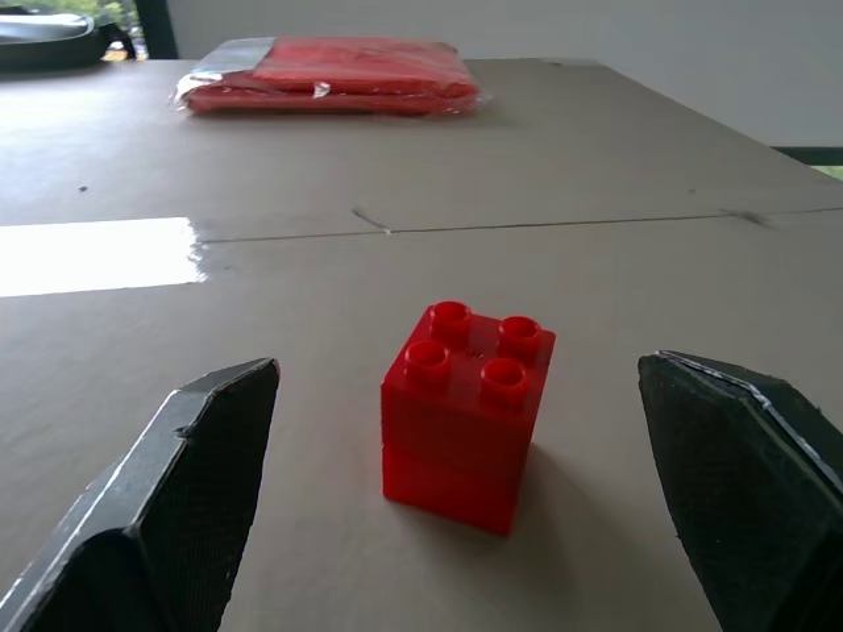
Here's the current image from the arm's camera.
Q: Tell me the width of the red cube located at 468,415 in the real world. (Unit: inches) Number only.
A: 1.2
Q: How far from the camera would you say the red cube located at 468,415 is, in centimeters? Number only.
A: 10.3
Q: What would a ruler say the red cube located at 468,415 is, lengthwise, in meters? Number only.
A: 0.048
